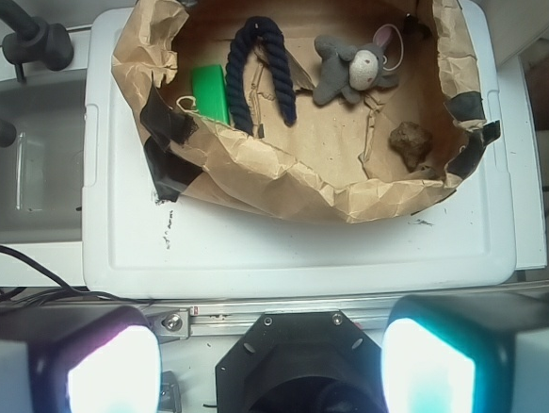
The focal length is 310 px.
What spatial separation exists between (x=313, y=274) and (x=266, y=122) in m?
0.152

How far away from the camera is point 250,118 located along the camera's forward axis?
29.0 centimetres

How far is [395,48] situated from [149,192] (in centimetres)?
27.5

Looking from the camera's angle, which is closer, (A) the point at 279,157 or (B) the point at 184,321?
(A) the point at 279,157

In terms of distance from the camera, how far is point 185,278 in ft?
0.933

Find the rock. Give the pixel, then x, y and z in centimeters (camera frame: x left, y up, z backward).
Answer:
(411, 141), at (-12.0, 5.7, -27.5)

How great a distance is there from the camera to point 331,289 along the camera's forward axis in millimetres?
287

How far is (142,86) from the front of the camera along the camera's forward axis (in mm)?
201

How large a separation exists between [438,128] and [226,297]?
246mm

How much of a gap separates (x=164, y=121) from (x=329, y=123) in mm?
168

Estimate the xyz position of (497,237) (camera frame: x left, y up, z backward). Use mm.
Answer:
(-216, -29, -294)

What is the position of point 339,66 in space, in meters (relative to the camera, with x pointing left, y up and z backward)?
(-0.058, 0.124, -0.276)

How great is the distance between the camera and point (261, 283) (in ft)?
0.937

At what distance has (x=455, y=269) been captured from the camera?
0.953 ft

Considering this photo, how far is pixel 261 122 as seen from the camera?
0.998 ft

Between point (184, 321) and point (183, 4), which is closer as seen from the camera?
point (183, 4)

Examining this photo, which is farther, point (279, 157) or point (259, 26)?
point (259, 26)

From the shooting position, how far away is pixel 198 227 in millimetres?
290
